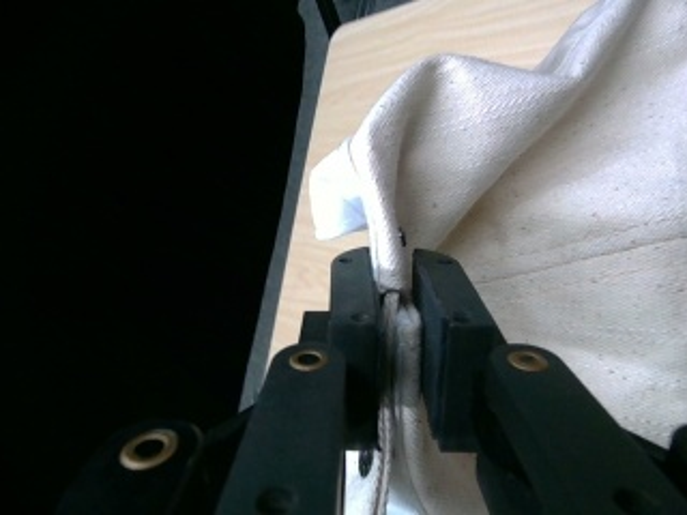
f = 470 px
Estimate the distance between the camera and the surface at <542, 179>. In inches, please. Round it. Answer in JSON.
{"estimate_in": 6}

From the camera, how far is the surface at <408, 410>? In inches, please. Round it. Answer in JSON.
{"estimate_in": 4}

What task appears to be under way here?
The gripper seems to be grasping a piece of cloth, perhaps to move or fold it.

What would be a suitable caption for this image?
Black gripper jaws holding cream-colored fabric at the edge of a wooden tabletop.

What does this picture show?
A black two-fingered gripper pinches a fold of off-white woven fabric over a light wood-grain surface, with a dark area on the left.

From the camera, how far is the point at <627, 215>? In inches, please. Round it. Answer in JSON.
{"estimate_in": 6}

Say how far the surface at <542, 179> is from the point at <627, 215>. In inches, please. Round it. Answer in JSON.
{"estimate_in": 1}

